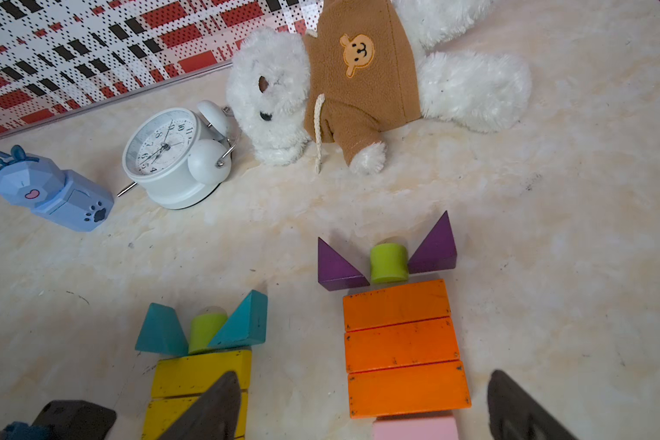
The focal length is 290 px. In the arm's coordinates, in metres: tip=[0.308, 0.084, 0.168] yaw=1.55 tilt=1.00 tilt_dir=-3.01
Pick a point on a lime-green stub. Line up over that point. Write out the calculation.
Lime-green stub: at (206, 331)
Going straight down, the gripper lands at: (401, 400)
Error right in the picture ≈ -0.181 m
Error up in the picture ≈ 0.051 m
Picture right, in the arm's axes = (cos(yaw), sin(yaw)) = (cos(1.55), sin(1.55)) = (0.021, 1.000)
Picture up, in the arm's axes = (-sin(yaw), cos(yaw)) = (-1.000, 0.021)
Move = error right · picture right + error up · picture up = -0.181 · (0.021, 1.000) + 0.051 · (-1.000, 0.021) = (-0.055, -0.180) m
New position = tip + move = (0.308, 0.084) + (-0.055, -0.180) = (0.253, -0.096) m
Distance to move = √((-0.055)² + (-0.180)²) = 0.188 m
Lined up to begin with (within 0.02 m)? 0.188 ≥ 0.02, so no
